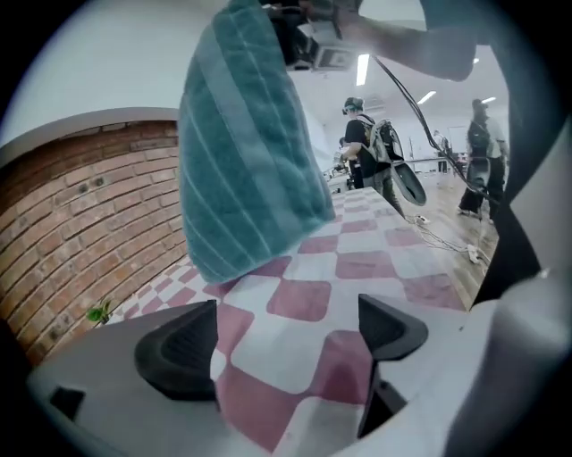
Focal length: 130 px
1. what is distance of the point at [364, 311] to the camera
No need to be exact.
73 millimetres.
2. distance camera the point at [360, 277]
No need to be exact.
170 millimetres.
3. Check which of the point at [249, 315] and the point at [340, 243] is farther from the camera.
The point at [340, 243].
4. Compute the norm of the vector from the point at [364, 311] to the point at [340, 243]. No need to be exact.
205 millimetres.
5. distance from camera to the point at [357, 325]? No need to be exact.
112 millimetres.
6. which one closer to camera, the point at [273, 294] or the point at [265, 340]?
The point at [265, 340].
7. Estimate, in the real 3D scene, the distance from the point at [273, 294] to the point at [357, 325]. No need to be exact.
123 millimetres.
8. What's the spatial distance between the point at [360, 277] and the point at [265, 340]? No need to be exact.
146 millimetres.
